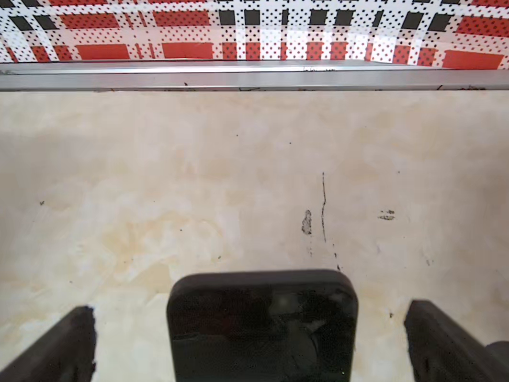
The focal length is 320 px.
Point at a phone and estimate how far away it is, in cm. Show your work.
Pixel: (262, 330)
Opposite edges: (172, 355), (352, 355)
Span in the image = 352 - 172 = 180 px
Physical span ≈ 6.9 cm
Distance from the camera = focal length · physical span / span in the image = 320 · 6.9 / 180 = 12.3 cm
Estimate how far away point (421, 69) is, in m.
0.40
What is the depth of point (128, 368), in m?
0.26
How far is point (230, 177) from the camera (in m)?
0.33
